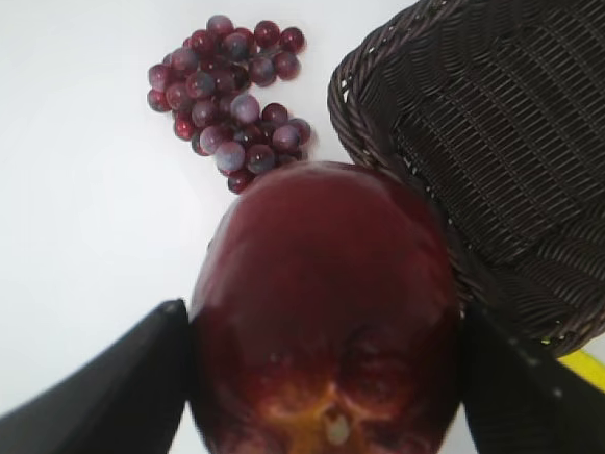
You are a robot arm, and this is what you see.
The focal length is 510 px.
Query: Which is nearer in depth, pixel (286, 374) or pixel (210, 101)?
Result: Pixel (286, 374) sits closer.
Query: Which is nearer in depth, pixel (38, 448) or pixel (57, 291)?
Result: Pixel (38, 448) sits closer.
Query: Which is nearer in depth, pixel (367, 355) or pixel (97, 281)?
Result: Pixel (367, 355) sits closer.
Query: Please tell me the depth of pixel (364, 14) as seen from the camera. (Unit: cm)
Result: Estimated at 36.9 centimetres.
